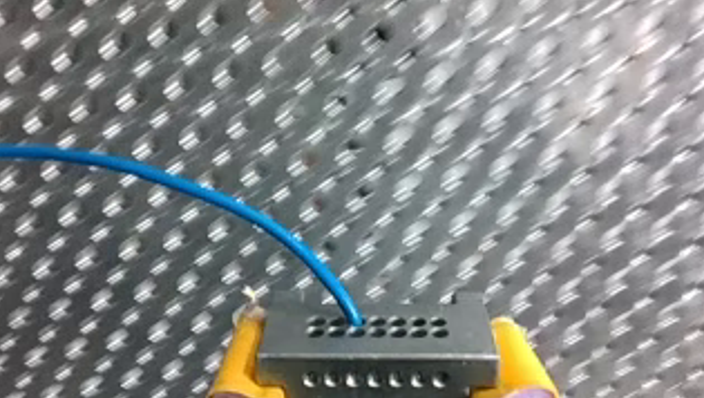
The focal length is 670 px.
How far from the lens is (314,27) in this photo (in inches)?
10.30

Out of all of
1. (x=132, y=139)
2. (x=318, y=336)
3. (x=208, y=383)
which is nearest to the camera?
(x=318, y=336)

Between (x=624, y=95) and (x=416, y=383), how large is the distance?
0.19 metres

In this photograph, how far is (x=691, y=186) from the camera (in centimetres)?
26.9

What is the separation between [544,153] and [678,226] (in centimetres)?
6.5

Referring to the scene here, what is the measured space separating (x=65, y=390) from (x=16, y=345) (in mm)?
31

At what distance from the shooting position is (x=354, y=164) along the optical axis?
276mm

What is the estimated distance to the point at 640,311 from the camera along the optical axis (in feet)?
0.94

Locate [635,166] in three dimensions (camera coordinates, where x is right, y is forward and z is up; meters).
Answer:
(0.114, 0.269, 0.013)

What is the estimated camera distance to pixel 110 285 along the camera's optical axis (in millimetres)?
297

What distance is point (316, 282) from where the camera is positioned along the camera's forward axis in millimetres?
291

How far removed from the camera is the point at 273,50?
0.27 m

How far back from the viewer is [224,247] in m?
0.29

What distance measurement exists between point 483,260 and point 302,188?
0.08m

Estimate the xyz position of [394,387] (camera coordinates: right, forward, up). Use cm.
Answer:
(0.8, 11.8, -3.4)

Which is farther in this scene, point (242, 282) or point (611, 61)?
point (242, 282)

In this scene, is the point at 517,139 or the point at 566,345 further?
the point at 566,345

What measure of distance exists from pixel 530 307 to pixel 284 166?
4.79 inches

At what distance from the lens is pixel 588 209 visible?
0.28m

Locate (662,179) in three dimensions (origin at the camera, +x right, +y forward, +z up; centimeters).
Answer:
(12.5, 26.9, 0.8)

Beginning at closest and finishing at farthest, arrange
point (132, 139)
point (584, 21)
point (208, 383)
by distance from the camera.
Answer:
point (584, 21) → point (132, 139) → point (208, 383)

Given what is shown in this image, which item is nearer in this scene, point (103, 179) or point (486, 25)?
point (486, 25)

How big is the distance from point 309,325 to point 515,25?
0.572 feet
